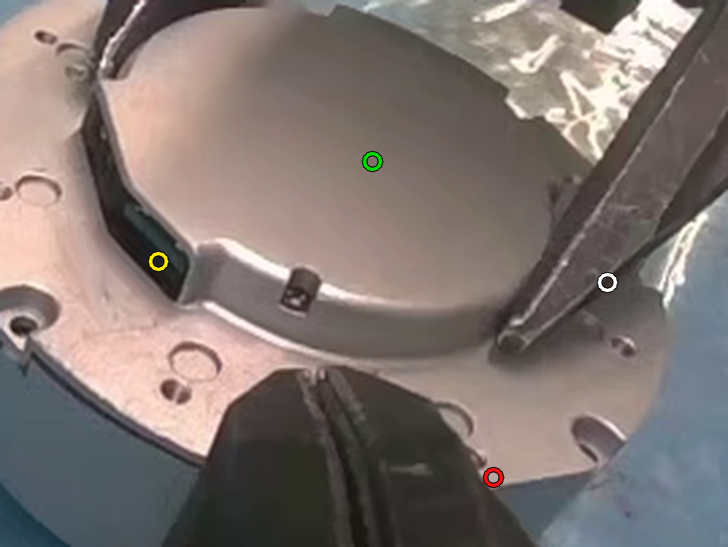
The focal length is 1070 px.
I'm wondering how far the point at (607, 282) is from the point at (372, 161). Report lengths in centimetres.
around 3.0 cm
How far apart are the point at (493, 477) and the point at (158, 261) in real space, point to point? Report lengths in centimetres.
around 4.1 cm
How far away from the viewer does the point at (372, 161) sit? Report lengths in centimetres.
around 12.9 cm
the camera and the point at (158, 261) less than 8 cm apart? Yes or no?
no
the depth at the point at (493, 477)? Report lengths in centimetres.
around 10.9 cm
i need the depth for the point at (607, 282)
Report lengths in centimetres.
around 12.3 cm
